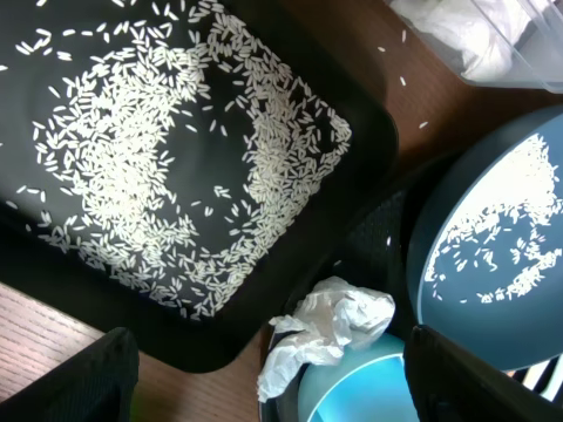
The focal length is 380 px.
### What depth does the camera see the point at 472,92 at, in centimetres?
26.2 centimetres.

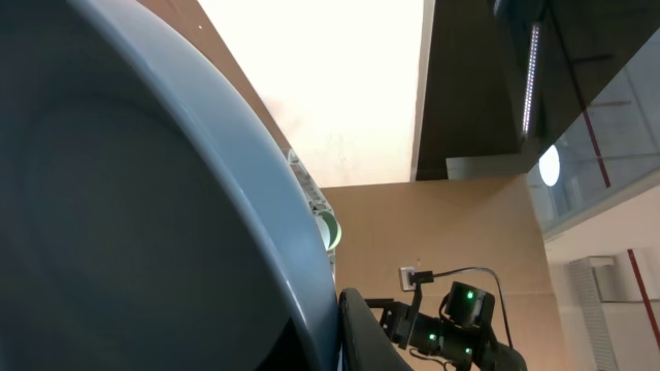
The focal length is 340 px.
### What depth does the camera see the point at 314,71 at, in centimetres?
68.0 centimetres.

